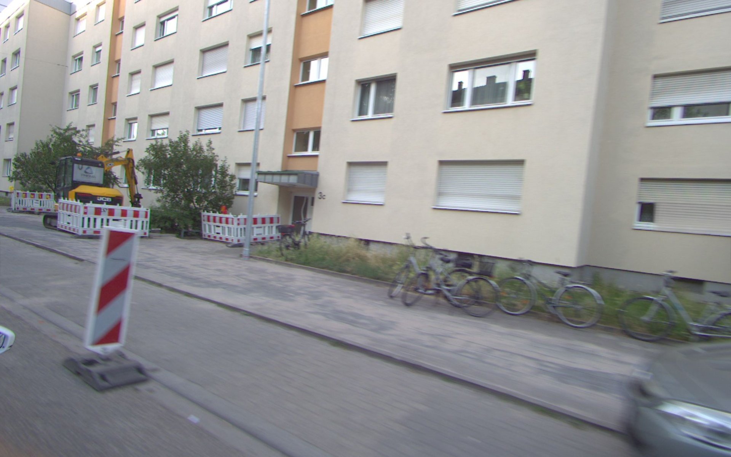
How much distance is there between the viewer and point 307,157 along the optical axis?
1481 centimetres

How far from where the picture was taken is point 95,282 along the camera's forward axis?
22.1 feet

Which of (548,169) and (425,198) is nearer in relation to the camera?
(548,169)

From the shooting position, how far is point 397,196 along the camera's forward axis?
12.0m

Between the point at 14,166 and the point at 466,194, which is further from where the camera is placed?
the point at 14,166

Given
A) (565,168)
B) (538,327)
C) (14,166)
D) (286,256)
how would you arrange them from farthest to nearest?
(14,166)
(286,256)
(565,168)
(538,327)

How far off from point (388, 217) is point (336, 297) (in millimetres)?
5493

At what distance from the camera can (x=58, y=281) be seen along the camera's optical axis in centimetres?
657

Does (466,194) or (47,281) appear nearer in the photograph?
(47,281)

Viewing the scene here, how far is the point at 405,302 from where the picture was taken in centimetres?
679

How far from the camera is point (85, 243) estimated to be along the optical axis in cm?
1120

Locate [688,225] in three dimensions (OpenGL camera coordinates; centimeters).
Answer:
(886, 36, -1034)

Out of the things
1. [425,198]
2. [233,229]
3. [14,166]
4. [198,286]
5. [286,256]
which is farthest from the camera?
[14,166]

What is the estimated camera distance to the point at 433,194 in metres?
11.3

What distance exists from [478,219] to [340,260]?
4013mm

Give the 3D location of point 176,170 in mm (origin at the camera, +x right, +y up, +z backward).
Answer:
(-7336, 2528, -14465)

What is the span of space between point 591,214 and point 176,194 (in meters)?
14.7

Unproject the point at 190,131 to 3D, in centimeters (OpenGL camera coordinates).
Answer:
(-896, 525, -1913)

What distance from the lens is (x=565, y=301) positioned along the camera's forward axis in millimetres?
6668

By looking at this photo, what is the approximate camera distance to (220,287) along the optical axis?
7.03 meters

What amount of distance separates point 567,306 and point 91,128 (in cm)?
3250

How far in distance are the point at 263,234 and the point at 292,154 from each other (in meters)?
3.44

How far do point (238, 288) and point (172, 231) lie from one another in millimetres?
9474
